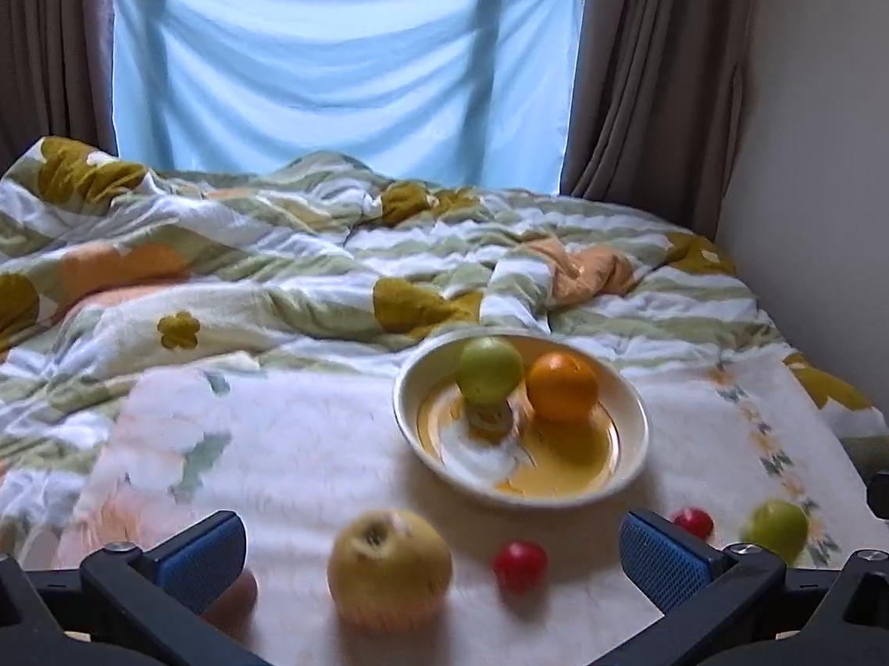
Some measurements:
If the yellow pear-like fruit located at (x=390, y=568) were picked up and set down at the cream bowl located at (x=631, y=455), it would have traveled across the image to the right.
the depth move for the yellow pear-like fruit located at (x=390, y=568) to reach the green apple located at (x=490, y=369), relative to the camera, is farther
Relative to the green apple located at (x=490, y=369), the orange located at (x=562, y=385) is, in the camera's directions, 53 millimetres to the right, 12 millimetres down and 10 millimetres back.
